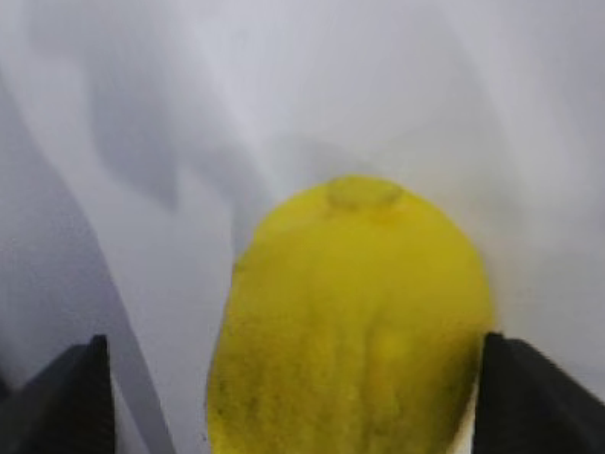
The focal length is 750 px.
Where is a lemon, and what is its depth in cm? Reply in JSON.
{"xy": [347, 372], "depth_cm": 10.7}
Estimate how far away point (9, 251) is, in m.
0.232
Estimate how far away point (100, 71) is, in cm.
18.8
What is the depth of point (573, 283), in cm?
12.4
